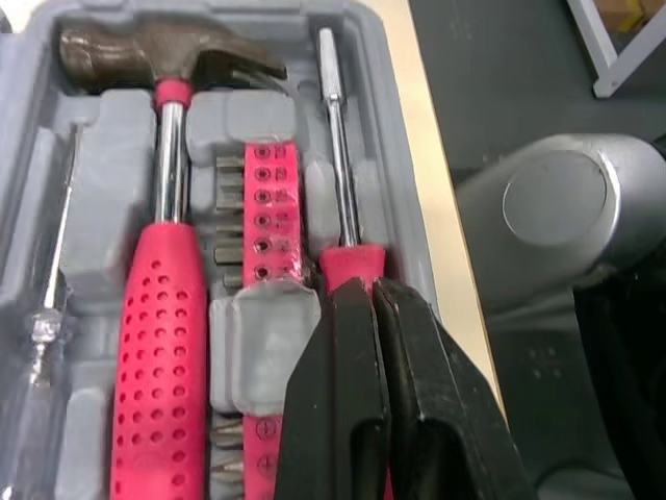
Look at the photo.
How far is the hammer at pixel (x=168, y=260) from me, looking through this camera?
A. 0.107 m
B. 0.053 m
A.
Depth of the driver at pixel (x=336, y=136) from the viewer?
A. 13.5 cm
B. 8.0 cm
A.
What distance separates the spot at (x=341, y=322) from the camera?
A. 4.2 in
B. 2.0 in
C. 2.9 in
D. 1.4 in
C.
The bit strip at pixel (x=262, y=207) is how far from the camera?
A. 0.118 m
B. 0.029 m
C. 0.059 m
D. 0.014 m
A.
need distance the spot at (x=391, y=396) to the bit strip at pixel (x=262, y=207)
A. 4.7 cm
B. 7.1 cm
B.
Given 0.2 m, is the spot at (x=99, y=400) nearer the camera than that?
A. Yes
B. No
A.
